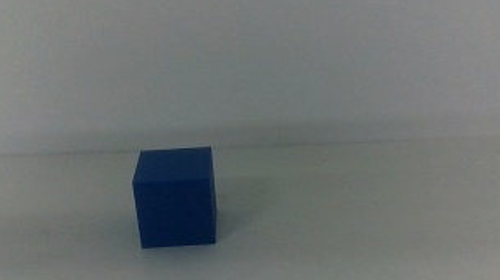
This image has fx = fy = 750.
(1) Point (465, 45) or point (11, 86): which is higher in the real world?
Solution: Point (465, 45)
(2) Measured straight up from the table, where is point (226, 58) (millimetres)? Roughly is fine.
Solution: 78mm
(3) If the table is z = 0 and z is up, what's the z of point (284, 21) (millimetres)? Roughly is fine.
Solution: 109mm
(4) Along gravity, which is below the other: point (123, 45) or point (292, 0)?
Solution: Point (123, 45)
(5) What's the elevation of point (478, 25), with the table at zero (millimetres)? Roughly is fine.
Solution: 102mm
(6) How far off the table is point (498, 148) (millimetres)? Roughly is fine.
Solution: 0mm
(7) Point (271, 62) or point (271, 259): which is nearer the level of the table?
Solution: Point (271, 259)
